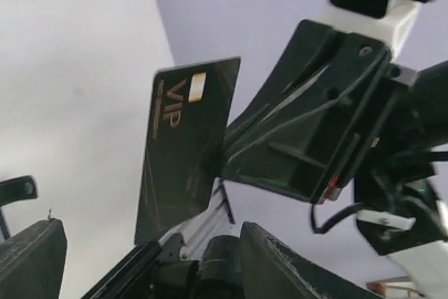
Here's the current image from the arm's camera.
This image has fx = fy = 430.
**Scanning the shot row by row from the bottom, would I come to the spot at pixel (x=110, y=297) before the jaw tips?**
Yes

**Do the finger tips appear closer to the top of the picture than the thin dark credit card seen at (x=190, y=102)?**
No

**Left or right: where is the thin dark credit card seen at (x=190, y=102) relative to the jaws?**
Right

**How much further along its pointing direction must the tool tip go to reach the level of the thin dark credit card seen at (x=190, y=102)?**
6 cm

